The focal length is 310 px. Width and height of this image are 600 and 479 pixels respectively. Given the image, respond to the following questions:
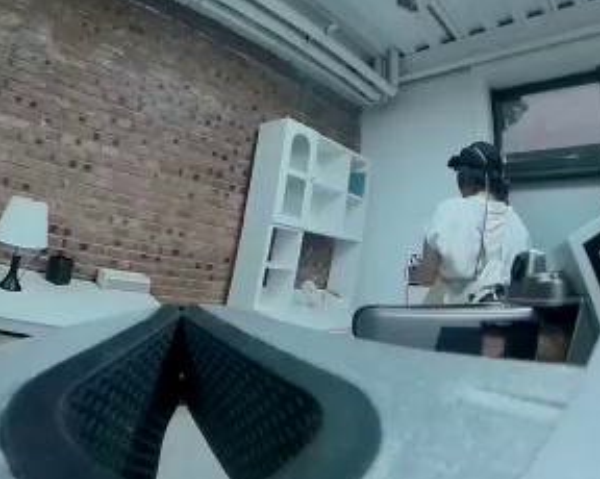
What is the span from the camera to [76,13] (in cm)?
106.0

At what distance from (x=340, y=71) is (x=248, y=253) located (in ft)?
5.22

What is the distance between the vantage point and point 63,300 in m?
1.02

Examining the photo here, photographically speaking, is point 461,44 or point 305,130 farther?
point 461,44

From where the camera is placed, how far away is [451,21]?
7.103ft

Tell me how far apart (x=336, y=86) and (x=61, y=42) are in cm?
228.9

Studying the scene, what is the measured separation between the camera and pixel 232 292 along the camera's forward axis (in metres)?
2.00

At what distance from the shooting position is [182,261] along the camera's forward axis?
181.1 centimetres

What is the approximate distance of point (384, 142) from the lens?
290.7 cm

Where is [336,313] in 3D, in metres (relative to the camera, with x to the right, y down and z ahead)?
(0.252, 0.496, 2.270)

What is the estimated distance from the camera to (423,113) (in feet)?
8.74

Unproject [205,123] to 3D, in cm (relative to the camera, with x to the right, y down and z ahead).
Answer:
(-55.8, -70.9, 178.9)

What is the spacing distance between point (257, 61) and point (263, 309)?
1694 mm

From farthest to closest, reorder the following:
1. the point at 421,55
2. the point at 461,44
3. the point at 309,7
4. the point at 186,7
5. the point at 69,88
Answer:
1. the point at 421,55
2. the point at 461,44
3. the point at 309,7
4. the point at 186,7
5. the point at 69,88

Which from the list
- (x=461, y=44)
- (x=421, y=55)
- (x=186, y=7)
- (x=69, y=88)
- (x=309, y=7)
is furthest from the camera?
(x=421, y=55)

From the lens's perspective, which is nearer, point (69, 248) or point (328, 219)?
point (69, 248)

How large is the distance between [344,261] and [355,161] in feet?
2.68

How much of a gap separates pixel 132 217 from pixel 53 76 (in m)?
0.89

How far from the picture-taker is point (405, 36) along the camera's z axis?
2432 millimetres

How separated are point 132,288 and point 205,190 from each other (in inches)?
29.39

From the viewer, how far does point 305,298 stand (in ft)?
7.43

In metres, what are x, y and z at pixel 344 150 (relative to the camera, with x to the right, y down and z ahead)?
(0.352, -0.638, 2.365)

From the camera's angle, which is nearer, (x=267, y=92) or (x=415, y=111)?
(x=267, y=92)
